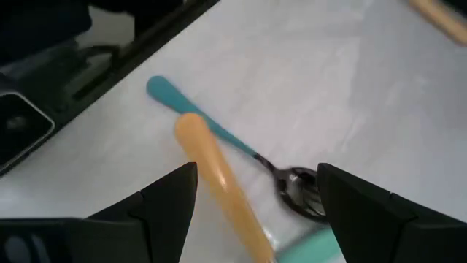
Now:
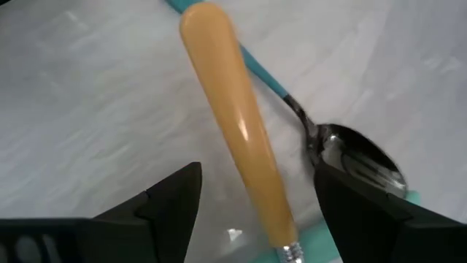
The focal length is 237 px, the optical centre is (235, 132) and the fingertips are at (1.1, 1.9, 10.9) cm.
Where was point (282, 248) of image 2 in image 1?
out of view
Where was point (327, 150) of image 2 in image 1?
[291, 188]
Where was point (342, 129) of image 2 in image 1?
[299, 171]
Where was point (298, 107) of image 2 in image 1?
[265, 161]
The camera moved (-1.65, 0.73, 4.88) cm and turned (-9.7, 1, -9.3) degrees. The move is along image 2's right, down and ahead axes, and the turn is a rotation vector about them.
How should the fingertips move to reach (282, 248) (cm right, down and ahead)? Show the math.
Match in image 1: out of view, so can't triangulate
Depth ≈ 10.0 cm
Right of the camera = (x − centre x) × depth / focal length = (282 − 235) × 10.0 / 237 = 2.0 cm
Down from the camera = (y − centre y) × depth / focal length = (248 − 132) × 10.0 / 237 = 4.9 cm
Offset = (right, down, depth) − fingertips = (2.0, 4.9, 10.0) − (1.1, 1.9, 10.9) = (0.9, 3.0, -0.9) cm
Would closing now pinch that exact spot? no
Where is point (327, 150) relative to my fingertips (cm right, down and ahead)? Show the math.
Match in image 1: (291, 188)
Lens distortion: small
With the camera's turn undone = (291, 188) rotated by (9.7, -1, 9.3) degrees = (279, 155)
Shift in x = 279 − 327 = -48 px
Pixels from centre = 279 − 235 = 44 px
Depth = (focal length × move right − pixels from centre × move ahead) / shift = (237 × (-1.65) − 44 × 4.88) / (-48) = (-391.05 − 214.72) / (-48) = -605.77 / (-48) = 12.6 cm
Right of the camera = (x − centre x) × depth / focal length = (327 − 235) × 12.6 / 237 = 4.9 cm
Down from the camera = (y − centre y) × depth / focal length = (150 − 132) × 12.6 / 237 = 1.0 cm
Offset = (right, down, depth) − fingertips = (4.9, 1.0, 12.6) − (1.1, 1.9, 10.9) = (3.8, -0.9, 1.7) cm
Would closing now pinch that exact spot? no
